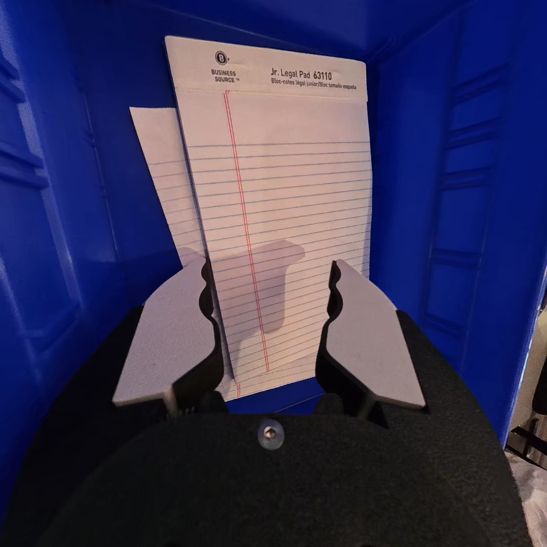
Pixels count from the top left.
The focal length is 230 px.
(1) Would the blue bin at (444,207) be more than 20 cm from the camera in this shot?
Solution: no
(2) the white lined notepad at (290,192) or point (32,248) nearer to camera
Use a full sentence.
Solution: Looking at the white lined notepad at (290,192) and point (32,248), the camera sits closer to point (32,248).
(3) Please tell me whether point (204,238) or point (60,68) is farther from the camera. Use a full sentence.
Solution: Seen from the camera, of point (204,238) and point (60,68) the further one is point (204,238).
